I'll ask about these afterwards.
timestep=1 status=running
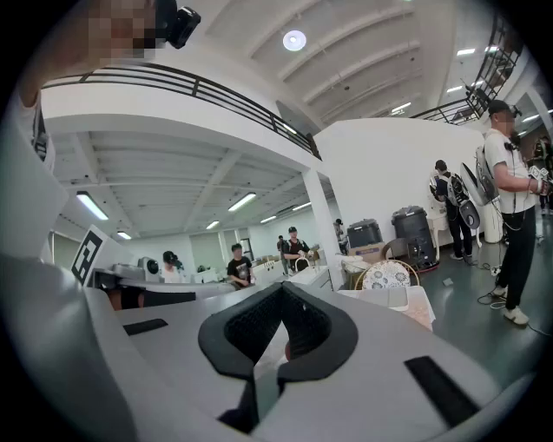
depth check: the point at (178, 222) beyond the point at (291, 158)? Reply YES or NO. YES
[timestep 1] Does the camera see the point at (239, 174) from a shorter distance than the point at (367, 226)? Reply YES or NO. NO
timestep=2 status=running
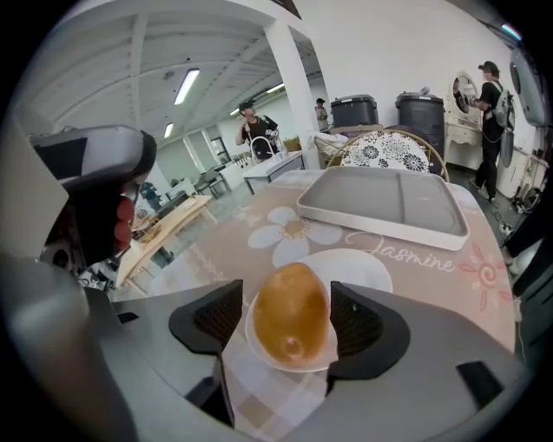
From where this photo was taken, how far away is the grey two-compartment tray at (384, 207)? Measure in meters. 0.19 m
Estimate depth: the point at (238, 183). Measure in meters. 3.88 m
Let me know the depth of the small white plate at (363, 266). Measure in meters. 0.14 m
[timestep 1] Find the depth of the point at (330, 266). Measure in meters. 2.20 m
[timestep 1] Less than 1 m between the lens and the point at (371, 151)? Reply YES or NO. NO
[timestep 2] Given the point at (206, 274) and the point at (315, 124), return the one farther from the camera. the point at (315, 124)
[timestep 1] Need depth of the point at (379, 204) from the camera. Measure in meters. 2.28 m
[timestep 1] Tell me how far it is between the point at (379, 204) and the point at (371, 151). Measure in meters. 1.20 m
